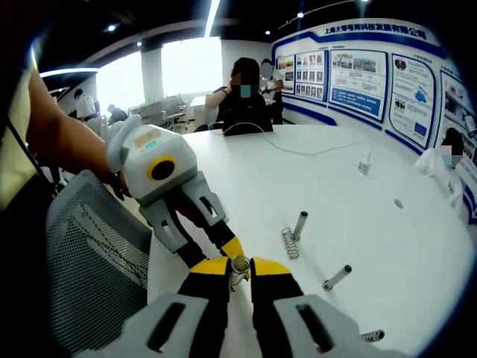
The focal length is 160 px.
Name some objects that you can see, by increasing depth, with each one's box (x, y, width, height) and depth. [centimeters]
metal rod: [323, 265, 29, 26]; 15.4 cm
metal rod: [291, 211, 17, 31]; 22.8 cm
blue white wall poster: [295, 51, 31, 50]; 232.2 cm
blue white wall poster: [277, 55, 17, 39]; 307.6 cm

